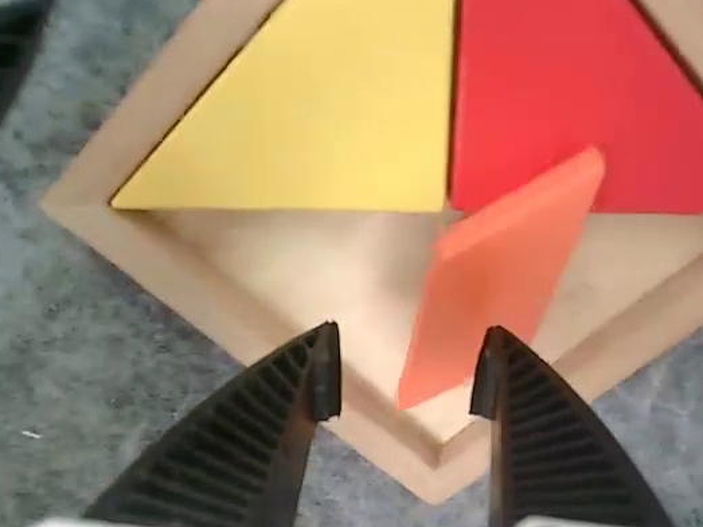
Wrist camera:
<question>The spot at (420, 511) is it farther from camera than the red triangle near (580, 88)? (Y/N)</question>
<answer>Y</answer>
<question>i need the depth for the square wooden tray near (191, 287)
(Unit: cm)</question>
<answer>13.7cm</answer>
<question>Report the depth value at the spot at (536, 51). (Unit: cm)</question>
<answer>10.8cm</answer>
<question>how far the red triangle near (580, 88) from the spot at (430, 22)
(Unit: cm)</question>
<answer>3.1cm</answer>
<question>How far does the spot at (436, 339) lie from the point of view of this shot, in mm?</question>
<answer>134mm</answer>
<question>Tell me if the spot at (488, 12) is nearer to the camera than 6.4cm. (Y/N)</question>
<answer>N</answer>
